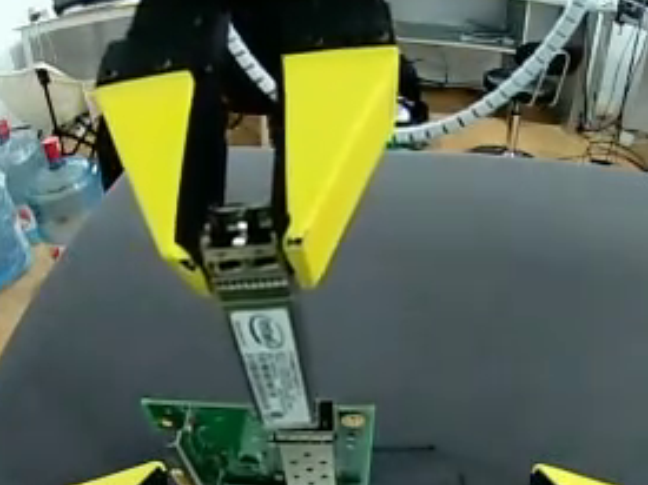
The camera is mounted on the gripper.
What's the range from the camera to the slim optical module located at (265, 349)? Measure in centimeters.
I'd say 10.5 cm.
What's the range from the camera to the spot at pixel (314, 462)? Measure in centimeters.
I'd say 13.6 cm.
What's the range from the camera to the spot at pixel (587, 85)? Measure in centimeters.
I'd say 222.5 cm.
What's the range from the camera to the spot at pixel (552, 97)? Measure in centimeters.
I'd say 180.3 cm.
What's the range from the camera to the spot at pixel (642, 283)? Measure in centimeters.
I'd say 37.6 cm.
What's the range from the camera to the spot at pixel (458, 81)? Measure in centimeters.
I'd say 260.9 cm.
